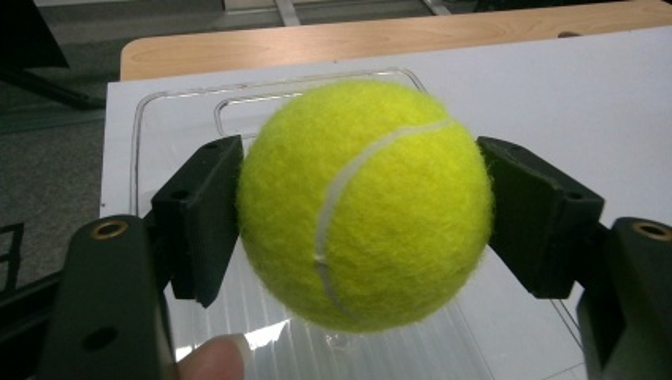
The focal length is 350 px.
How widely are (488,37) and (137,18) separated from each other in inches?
63.15

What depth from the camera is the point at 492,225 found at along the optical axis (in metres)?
0.101

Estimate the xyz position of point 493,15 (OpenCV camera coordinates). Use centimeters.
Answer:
(22.1, -24.5, 47.7)

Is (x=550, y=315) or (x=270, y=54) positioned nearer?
(x=550, y=315)

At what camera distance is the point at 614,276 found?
6.6cm

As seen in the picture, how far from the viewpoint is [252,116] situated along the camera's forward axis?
24.3 cm

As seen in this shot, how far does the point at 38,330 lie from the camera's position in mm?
65

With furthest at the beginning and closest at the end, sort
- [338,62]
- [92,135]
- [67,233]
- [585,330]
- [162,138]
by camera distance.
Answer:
[92,135], [67,233], [338,62], [162,138], [585,330]

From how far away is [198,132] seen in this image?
22.5 centimetres

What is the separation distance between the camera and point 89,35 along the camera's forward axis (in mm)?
1396

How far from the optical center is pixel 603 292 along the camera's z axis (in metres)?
0.071

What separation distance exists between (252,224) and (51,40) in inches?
50.91

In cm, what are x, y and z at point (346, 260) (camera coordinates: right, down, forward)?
(0.2, 1.6, 7.8)

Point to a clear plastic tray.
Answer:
(173, 119)

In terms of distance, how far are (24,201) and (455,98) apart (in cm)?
116.6

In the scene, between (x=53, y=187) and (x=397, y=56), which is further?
(x=53, y=187)

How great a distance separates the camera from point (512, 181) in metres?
0.091

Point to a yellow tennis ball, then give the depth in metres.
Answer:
(363, 205), 0.075 metres
